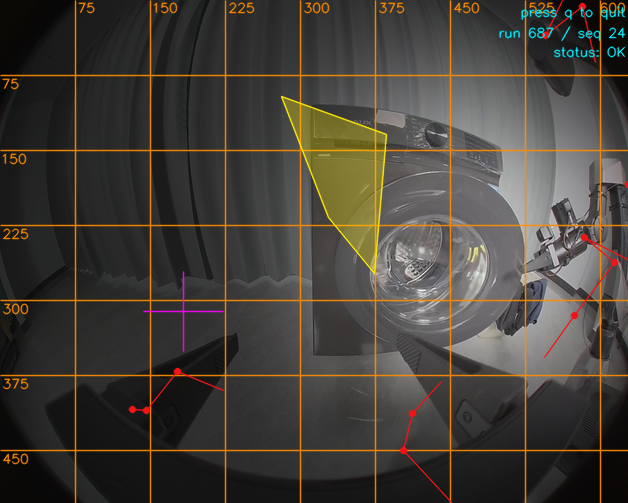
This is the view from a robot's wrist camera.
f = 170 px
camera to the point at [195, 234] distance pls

Estimated at 93.9 cm.

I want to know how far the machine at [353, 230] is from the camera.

Close to 37.9 cm.

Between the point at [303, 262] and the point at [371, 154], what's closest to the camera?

The closer one is the point at [371, 154].

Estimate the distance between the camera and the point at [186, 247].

That's 97.0 cm.

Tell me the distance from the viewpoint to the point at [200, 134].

72.6 cm from the camera.

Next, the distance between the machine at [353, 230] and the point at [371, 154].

~17.6 cm

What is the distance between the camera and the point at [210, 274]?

Its depth is about 109.3 cm.

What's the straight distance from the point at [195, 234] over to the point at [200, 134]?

Estimated: 59.7 cm.

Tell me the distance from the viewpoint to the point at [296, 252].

Estimated at 106.0 cm.

